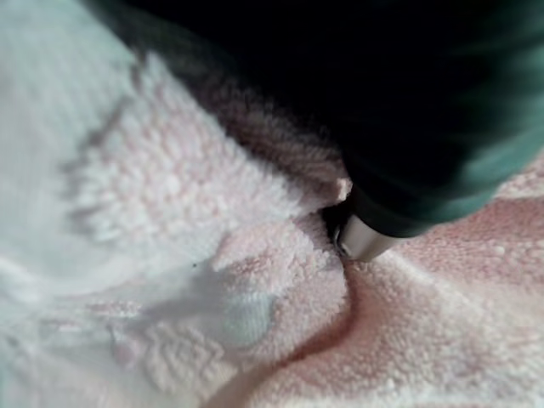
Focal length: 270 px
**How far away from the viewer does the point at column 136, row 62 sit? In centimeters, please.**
7.0 centimeters

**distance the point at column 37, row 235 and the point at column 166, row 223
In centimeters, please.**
4.1 centimeters

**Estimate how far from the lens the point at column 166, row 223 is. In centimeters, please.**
9.7 centimeters

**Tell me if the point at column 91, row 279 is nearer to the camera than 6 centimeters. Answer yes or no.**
no

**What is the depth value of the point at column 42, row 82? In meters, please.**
0.066 meters

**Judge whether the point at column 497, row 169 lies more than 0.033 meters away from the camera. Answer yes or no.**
yes

